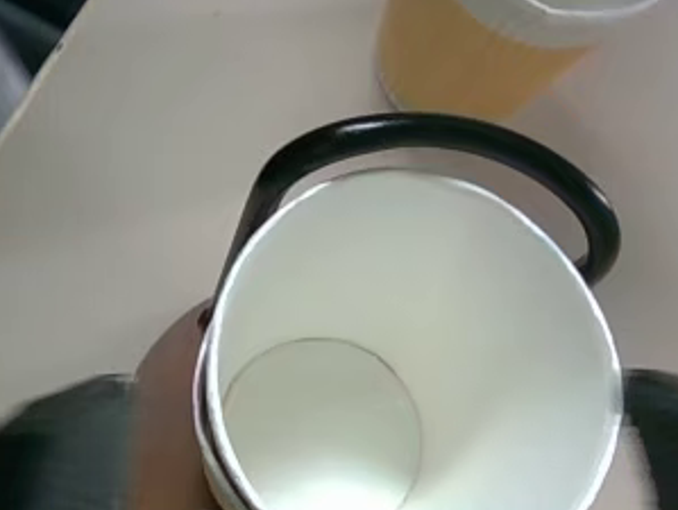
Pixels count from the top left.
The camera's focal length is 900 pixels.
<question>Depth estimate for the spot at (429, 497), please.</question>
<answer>Approximately 23.2 cm.</answer>
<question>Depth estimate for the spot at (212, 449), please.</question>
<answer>Approximately 16.4 cm.</answer>
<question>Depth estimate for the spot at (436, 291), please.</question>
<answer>Approximately 20.8 cm.</answer>
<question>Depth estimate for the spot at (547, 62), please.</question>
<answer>Approximately 25.1 cm.</answer>
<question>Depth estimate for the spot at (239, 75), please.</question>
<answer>Approximately 29.6 cm.</answer>
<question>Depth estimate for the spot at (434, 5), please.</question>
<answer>Approximately 24.9 cm.</answer>
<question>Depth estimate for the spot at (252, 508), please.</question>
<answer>Maybe 15.5 cm.</answer>
